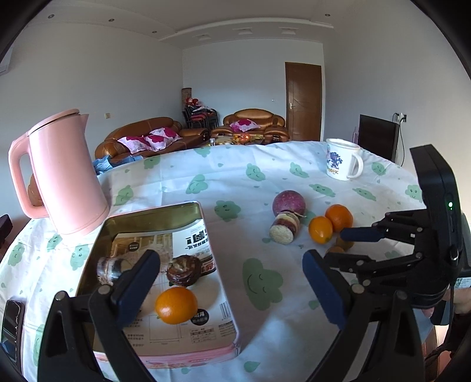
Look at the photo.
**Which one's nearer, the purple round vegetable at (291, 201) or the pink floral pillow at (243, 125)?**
purple round vegetable

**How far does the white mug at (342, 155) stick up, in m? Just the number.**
0.091

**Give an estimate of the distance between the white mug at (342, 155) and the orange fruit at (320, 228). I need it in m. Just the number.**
0.272

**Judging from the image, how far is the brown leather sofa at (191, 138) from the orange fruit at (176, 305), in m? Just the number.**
3.274

